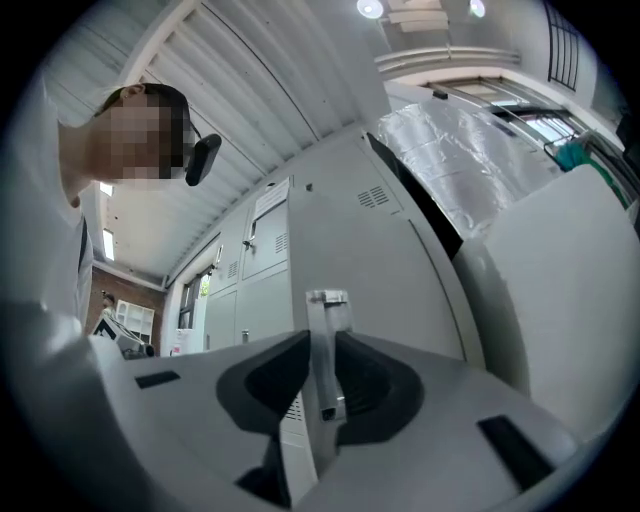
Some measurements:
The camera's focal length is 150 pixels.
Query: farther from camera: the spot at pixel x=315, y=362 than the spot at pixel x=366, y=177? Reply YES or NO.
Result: NO
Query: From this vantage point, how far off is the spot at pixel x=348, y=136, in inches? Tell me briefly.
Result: About 45.7 in from the camera.
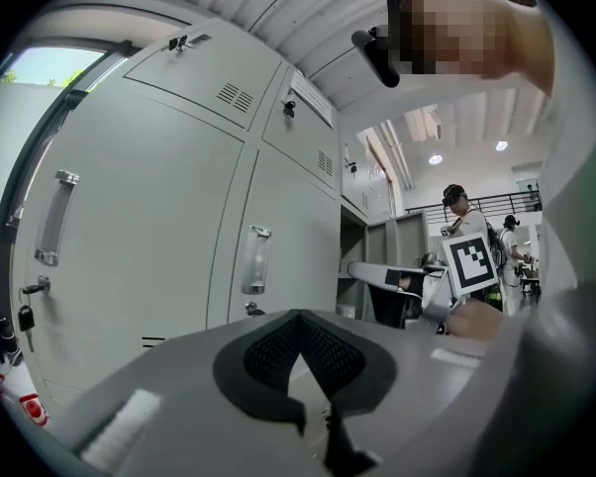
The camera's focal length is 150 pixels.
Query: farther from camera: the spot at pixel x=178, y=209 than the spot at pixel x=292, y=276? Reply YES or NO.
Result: NO
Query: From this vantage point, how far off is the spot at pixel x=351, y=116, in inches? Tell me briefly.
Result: About 49.8 in from the camera.
